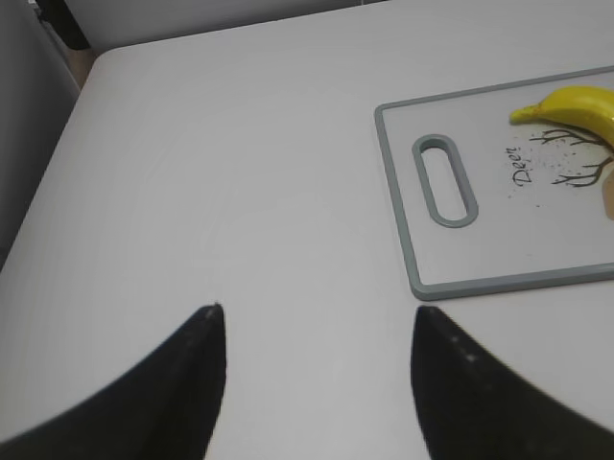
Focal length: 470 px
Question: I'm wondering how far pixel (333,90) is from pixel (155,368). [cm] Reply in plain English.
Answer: The Euclidean distance from pixel (155,368) to pixel (333,90) measures 48.6 centimeters.

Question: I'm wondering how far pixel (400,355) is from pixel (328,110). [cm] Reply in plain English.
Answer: The Euclidean distance from pixel (328,110) to pixel (400,355) measures 28.5 centimeters.

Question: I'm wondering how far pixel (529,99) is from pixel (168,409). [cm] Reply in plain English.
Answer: The Euclidean distance from pixel (168,409) to pixel (529,99) measures 48.5 centimeters.

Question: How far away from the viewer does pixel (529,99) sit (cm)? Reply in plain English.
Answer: The estimated depth of pixel (529,99) from the camera is 47.2 centimeters.

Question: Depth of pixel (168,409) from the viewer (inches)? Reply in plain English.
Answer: From where the picture was taken, pixel (168,409) is about 3.1 inches away.

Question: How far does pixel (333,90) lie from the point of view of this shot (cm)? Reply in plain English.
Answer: In camera coordinates, pixel (333,90) has a depth of 53.8 centimeters.

